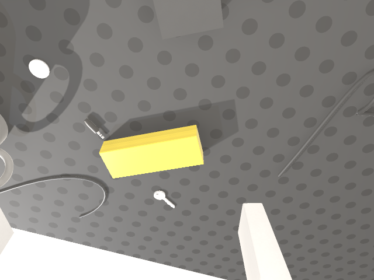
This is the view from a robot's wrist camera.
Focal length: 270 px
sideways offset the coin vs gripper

About 0.152 meters to the left.

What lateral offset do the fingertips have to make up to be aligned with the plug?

I'd say 0.102 meters to the left.

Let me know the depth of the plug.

0.374 meters or so.

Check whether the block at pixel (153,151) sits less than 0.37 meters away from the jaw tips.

yes

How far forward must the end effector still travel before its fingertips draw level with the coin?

I'd say 0.248 meters.

